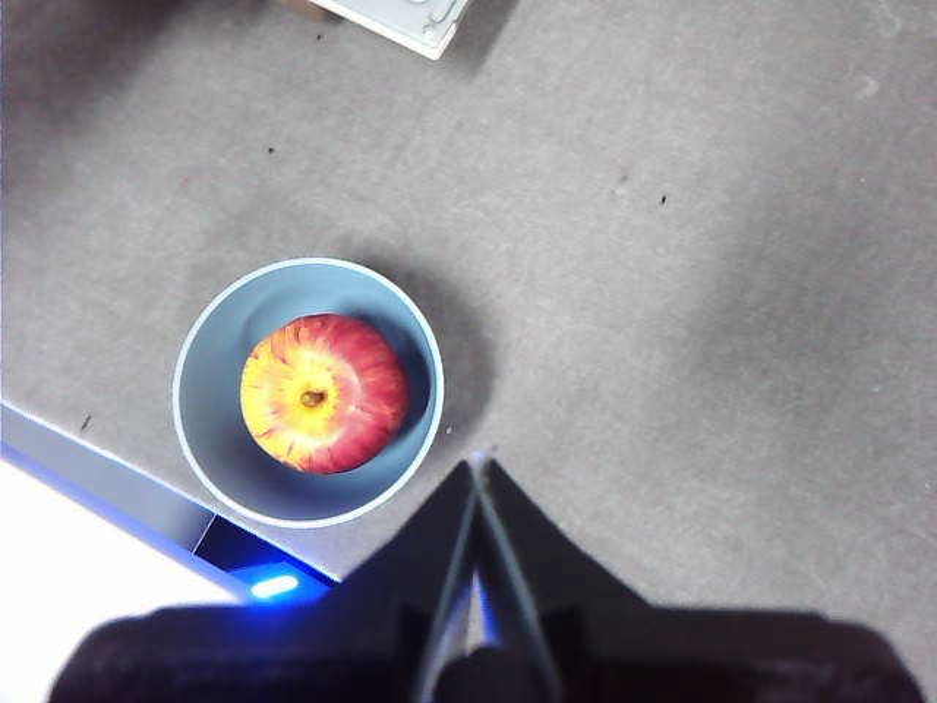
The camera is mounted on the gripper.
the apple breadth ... 70 mm.
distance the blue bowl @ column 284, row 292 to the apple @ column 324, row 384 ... 63 mm.
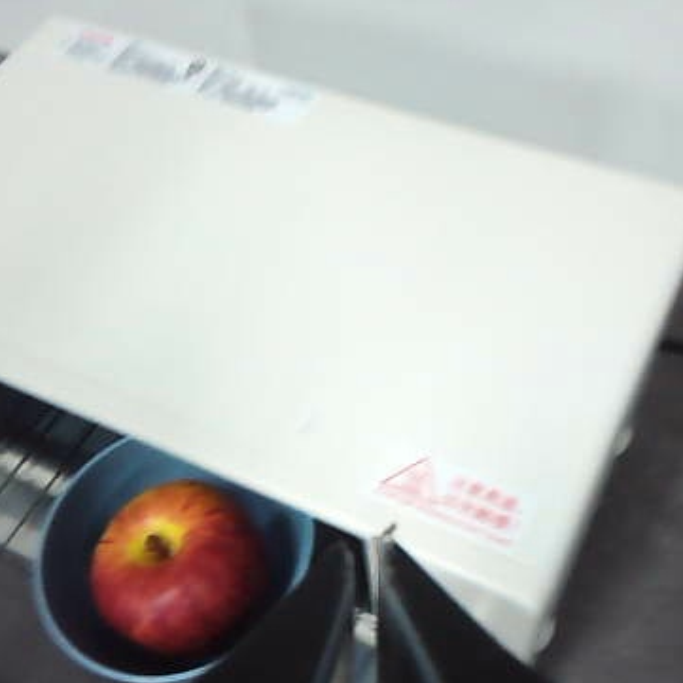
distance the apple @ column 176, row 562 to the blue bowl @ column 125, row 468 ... 67 mm.
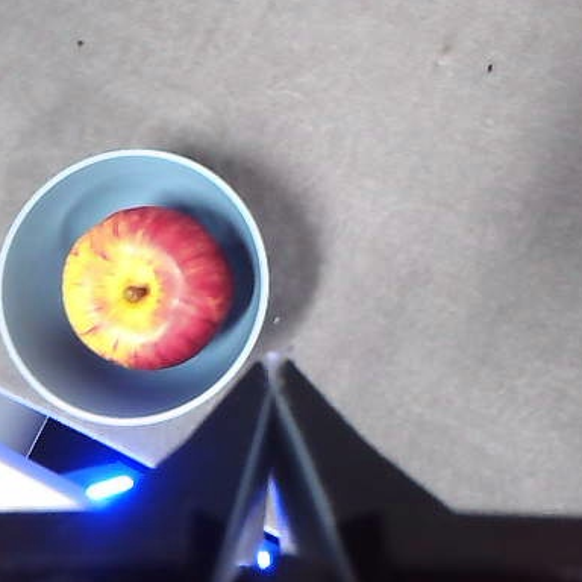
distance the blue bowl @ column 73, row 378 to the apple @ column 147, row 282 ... 62 mm.
